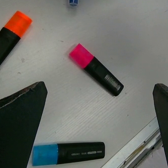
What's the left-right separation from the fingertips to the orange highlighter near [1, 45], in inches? left by 5.4 in
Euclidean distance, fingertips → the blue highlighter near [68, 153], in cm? 17.2 cm
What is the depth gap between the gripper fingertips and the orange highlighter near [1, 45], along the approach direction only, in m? 0.107 m
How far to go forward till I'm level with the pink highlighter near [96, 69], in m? 0.113 m
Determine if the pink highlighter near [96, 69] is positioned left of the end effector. yes
